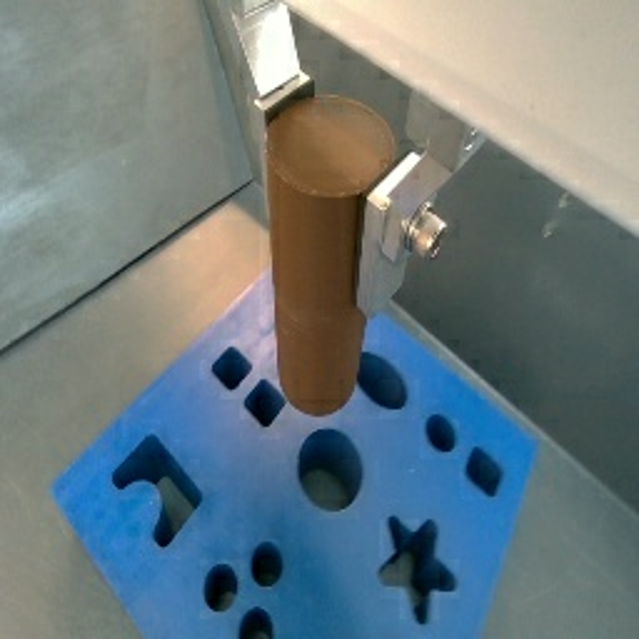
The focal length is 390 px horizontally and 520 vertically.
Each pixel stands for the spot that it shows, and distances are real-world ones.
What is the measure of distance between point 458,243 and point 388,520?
0.197 m

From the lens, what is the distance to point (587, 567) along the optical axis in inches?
11.33

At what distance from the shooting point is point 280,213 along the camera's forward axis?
11.5cm

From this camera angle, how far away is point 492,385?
358 mm

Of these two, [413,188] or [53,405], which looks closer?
[413,188]

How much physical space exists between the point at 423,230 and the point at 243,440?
0.186 meters

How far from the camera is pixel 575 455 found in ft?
1.081

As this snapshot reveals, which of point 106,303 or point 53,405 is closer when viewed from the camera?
point 53,405

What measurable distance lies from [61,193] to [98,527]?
244 millimetres

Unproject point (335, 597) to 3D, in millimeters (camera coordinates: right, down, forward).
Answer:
(13, 116, 215)

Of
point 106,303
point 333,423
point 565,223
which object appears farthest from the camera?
point 106,303

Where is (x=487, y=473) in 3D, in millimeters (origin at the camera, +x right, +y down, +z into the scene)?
(125, 82, 275)

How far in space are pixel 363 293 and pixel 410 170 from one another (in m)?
0.033

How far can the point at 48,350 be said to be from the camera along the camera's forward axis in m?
0.330

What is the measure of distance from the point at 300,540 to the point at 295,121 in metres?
0.180

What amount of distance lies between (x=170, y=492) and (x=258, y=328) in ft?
0.360

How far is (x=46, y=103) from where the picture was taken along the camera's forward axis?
34.7cm

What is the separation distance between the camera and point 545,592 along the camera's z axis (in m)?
0.276

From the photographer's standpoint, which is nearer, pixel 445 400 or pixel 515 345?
pixel 445 400

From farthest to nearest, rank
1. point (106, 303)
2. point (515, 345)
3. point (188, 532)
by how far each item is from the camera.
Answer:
1. point (106, 303)
2. point (515, 345)
3. point (188, 532)

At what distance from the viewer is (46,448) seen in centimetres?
28.9

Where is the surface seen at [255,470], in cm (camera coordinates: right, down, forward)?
(-3.6, 7.2, 24.6)

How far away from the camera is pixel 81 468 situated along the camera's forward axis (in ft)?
0.770
